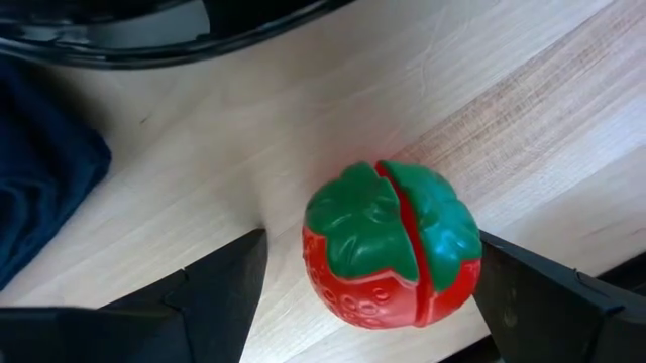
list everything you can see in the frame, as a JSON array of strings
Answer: ["red and green toy strawberry", "black gripper fingers", "dark blue cloth", "glossy black object with a curved rim", "light wooden surface"]
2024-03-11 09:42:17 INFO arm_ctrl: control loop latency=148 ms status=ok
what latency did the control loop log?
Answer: The control loop logged a latency of 148 ms.
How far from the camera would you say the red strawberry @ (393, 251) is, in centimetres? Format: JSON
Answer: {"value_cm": 7.7}
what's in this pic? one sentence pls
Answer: A shiny red and green toy strawberry sits on a light wooden surface between two black gripper fingers, with a dark blue cloth and a glossy black object at the edges.
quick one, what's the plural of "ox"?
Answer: The plural of "ox" is "oxen".
